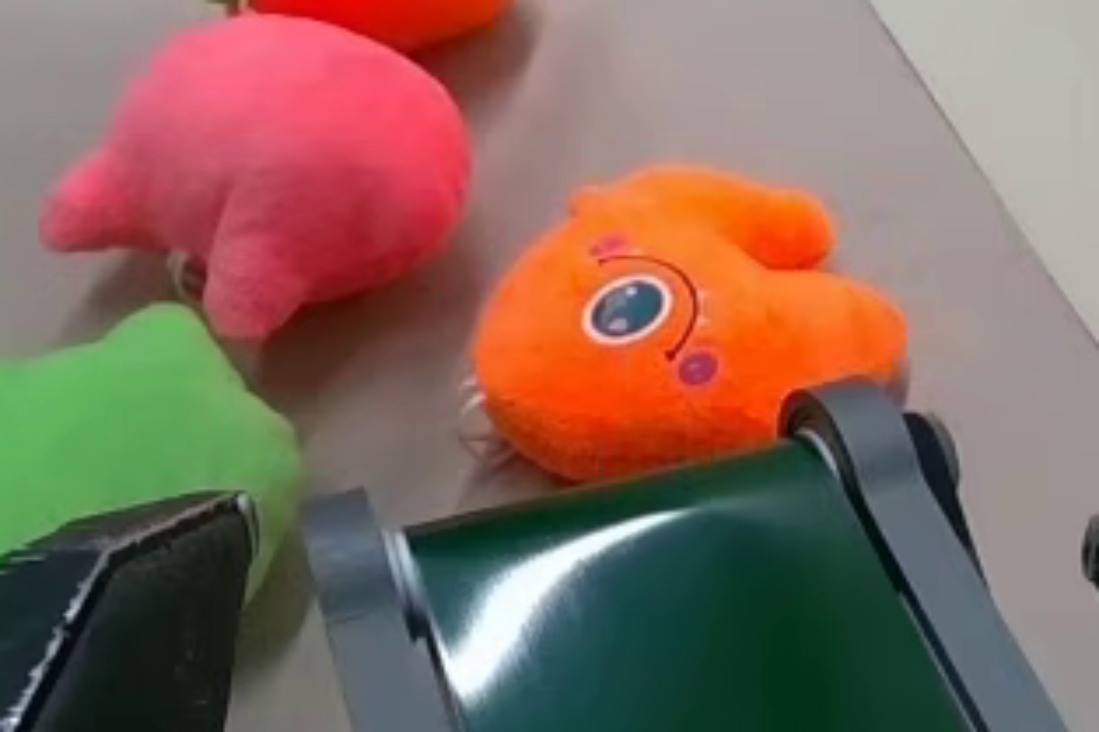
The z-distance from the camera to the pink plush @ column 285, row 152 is 32 centimeters.
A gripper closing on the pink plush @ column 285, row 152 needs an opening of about 8 centimeters.
